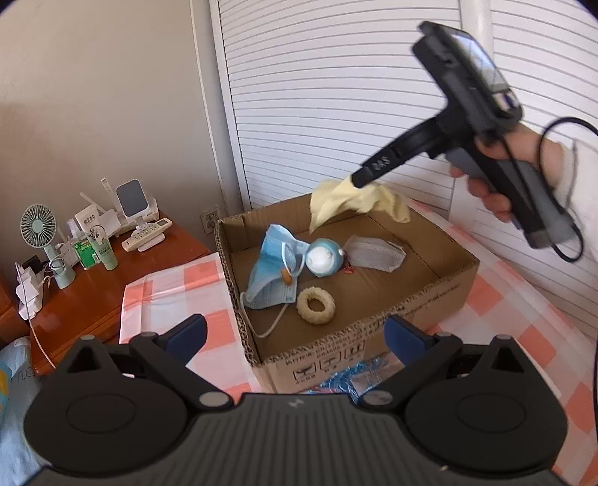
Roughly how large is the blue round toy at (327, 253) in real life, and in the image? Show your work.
Real size ≈ 4.5 cm
Endpoints: (310, 271), (337, 244)
Size in the image = √((337 - 310)² + (271 - 244)²) = 38 px
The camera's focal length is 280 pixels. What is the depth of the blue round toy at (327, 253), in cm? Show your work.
Distance = focal length × real size / size in the image = 280 × 4.5 / 38 = 33.2 cm
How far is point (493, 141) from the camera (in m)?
0.135
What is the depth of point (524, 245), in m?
0.365
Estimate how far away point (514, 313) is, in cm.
26.7
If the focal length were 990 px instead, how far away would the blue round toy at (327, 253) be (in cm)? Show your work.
Distance = focal length × real size / size in the image = 990 × 4.5 / 38 = 117.2 cm
